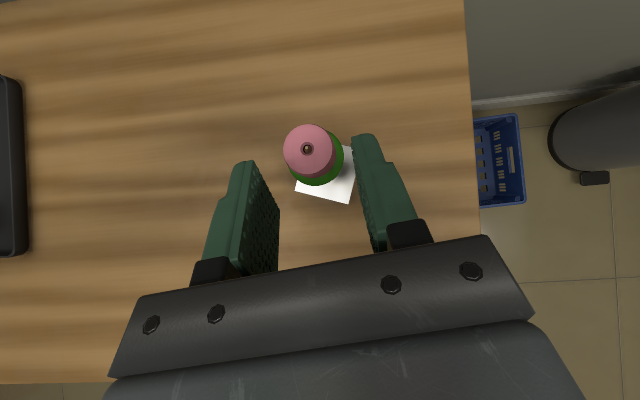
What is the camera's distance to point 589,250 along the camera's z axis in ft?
3.309

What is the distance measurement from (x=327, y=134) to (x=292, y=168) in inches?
1.04

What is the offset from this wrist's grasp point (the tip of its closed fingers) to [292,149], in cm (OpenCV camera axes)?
(-1.1, -1.7, 1.3)

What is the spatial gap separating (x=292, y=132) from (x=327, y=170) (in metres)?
0.029

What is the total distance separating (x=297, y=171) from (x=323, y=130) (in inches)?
1.03

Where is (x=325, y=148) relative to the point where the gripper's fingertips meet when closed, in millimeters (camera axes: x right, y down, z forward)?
(7, -17, 11)

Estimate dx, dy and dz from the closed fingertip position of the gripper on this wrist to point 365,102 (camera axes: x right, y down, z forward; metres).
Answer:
(0.054, -0.096, 0.159)

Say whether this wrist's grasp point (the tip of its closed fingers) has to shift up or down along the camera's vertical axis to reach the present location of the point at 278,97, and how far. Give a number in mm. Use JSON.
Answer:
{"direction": "up", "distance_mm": 105}

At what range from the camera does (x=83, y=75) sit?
1.054 feet

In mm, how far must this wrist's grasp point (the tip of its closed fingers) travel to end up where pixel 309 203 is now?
170

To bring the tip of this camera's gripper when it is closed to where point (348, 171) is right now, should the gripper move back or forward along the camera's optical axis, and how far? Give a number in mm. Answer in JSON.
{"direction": "forward", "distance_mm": 128}

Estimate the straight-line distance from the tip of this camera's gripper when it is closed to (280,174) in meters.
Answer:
0.177

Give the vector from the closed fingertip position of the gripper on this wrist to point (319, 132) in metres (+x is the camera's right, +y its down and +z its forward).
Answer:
(0.004, -0.025, 0.011)

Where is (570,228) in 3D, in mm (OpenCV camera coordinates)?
(961, 109, 1012)

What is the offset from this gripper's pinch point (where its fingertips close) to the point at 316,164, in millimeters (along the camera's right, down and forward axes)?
(3, -8, 11)

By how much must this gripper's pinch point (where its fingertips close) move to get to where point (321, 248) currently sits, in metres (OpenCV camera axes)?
(0.006, 0.066, 0.170)

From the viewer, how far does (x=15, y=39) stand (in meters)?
0.329

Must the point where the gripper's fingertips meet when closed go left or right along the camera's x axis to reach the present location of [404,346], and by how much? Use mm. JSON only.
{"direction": "right", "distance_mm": 21}

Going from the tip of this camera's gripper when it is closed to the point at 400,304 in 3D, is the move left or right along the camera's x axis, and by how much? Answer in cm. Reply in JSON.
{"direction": "right", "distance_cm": 2.2}

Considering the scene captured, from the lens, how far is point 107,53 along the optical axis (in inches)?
12.49
